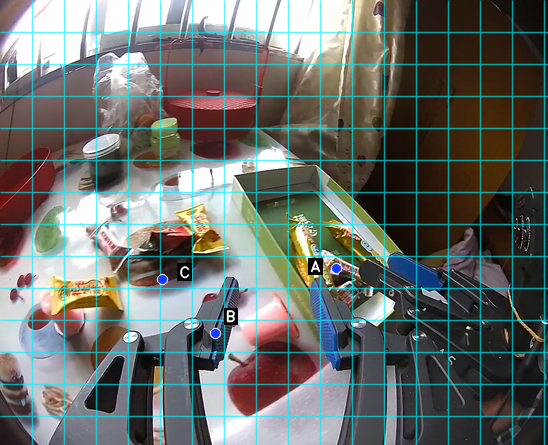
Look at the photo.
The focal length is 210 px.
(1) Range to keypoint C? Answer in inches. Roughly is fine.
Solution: 8
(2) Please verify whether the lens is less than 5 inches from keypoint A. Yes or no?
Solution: no
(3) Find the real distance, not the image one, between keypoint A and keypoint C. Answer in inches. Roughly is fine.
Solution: 7
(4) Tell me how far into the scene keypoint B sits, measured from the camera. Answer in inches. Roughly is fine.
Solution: 3
